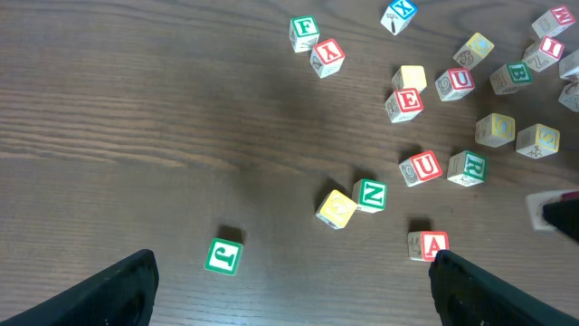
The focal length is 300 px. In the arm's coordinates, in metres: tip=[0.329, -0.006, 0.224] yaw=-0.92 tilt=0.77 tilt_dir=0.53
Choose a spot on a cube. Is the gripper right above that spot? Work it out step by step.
Cube: at (223, 256)
Spot straight below the gripper: (266, 259)
Gap right in the picture: about -0.042 m
Gap up in the picture: about 0.002 m
Picture right, in the arm's axes = (cos(yaw), sin(yaw)) = (cos(-0.92), sin(-0.92)) = (0.606, -0.796)
Picture up, in the arm's axes = (-sin(yaw), cos(yaw)) = (0.796, 0.606)
Move = gap right * picture right + gap up * picture up = -0.042 * (0.606, -0.796) + 0.002 * (0.796, 0.606) = (-0.024, 0.035) m
New position = tip + move = (0.329, -0.006) + (-0.024, 0.035) = (0.305, 0.029) m
Distance to move = sqrt((-0.024)^2 + 0.035^2) = 0.042 m
Lined up (within 0.02 m)? 0.042 >= 0.02, so no
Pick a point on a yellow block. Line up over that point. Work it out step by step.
Yellow block: at (479, 43)
Spot straight below the gripper: (266, 259)
Gap right in the picture: about 0.272 m
Gap up in the picture: about 0.271 m
Picture right, in the arm's axes = (cos(yaw), sin(yaw)) = (cos(-0.92), sin(-0.92)) = (0.606, -0.796)
Picture up, in the arm's axes = (-sin(yaw), cos(yaw)) = (0.796, 0.606)
Move = gap right * picture right + gap up * picture up = 0.272 * (0.606, -0.796) + 0.271 * (0.796, 0.606) = (0.381, -0.052) m
New position = tip + move = (0.329, -0.006) + (0.381, -0.052) = (0.710, -0.058) m
Distance to move = sqrt(0.381^2 + (-0.052)^2) = 0.385 m
Lined up to begin with (within 0.02 m)? 0.385 >= 0.02, so no
